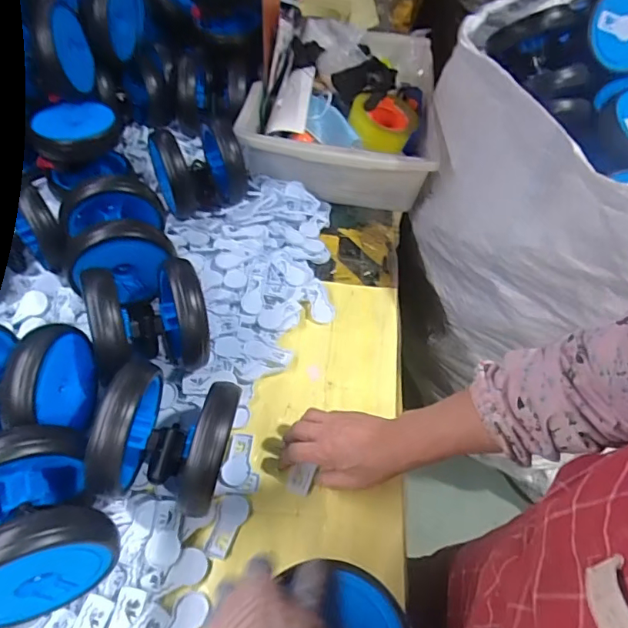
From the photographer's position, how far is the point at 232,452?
23.14 inches

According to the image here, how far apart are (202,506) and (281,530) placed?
0.10 metres

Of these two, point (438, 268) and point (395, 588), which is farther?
point (438, 268)

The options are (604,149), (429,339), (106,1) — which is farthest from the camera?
(429,339)

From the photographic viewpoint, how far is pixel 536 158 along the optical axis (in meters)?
0.60

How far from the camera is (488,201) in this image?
2.293 ft

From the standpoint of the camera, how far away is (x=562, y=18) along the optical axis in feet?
2.47

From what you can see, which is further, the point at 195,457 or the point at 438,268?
the point at 438,268

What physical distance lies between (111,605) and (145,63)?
0.89 metres

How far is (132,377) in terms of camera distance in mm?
490

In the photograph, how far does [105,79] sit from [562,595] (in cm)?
94.7

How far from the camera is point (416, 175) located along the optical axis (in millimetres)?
796

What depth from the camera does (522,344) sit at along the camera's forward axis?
79.4cm

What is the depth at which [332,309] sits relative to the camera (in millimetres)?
726

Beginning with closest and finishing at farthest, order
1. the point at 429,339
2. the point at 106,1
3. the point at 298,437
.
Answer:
the point at 298,437
the point at 106,1
the point at 429,339

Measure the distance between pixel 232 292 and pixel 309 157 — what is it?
0.26m

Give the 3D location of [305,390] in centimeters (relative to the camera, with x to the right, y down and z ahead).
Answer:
(-1.2, 10.0, 65.1)

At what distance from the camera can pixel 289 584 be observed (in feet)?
1.28

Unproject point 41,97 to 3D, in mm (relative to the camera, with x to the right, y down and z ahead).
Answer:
(-427, -339, 782)

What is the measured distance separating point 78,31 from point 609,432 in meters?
0.89

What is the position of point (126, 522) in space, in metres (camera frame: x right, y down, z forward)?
(-0.195, 0.216, 0.520)

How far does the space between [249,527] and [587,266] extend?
503mm

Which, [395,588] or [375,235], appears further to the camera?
[375,235]
